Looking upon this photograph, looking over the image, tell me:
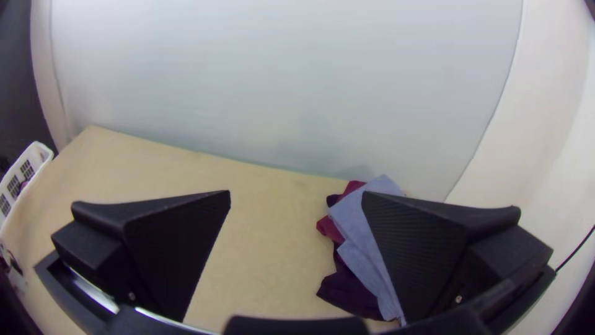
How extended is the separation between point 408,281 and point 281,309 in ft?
1.024

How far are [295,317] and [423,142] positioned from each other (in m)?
0.550

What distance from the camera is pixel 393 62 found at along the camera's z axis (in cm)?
43.9

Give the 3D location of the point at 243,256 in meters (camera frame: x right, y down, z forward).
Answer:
(-0.101, 0.211, 0.344)

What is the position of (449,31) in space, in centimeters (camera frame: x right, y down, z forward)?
(37.4, -27.2, 37.3)

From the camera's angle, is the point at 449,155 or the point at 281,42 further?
the point at 449,155

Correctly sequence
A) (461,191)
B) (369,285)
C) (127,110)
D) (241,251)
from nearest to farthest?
(369,285), (241,251), (127,110), (461,191)

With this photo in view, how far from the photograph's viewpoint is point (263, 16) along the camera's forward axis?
0.405 meters

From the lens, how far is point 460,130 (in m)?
0.515

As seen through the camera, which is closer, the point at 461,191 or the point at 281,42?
the point at 281,42

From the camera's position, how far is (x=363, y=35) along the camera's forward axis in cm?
41.3

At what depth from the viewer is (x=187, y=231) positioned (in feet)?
0.214

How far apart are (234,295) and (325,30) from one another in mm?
545

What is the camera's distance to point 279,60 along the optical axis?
46.1 centimetres

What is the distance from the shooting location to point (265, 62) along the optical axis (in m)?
0.463

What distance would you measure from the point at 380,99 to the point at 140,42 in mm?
676

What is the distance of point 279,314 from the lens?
260 mm

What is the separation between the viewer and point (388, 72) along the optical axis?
45.5cm

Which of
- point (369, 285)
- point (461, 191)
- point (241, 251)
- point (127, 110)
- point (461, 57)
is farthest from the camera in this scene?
point (461, 191)

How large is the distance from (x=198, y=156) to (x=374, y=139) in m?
0.488

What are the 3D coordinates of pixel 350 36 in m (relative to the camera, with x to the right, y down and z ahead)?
(0.116, -0.232, 0.419)

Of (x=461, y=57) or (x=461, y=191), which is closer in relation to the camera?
(x=461, y=57)

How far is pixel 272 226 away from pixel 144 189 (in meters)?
0.331
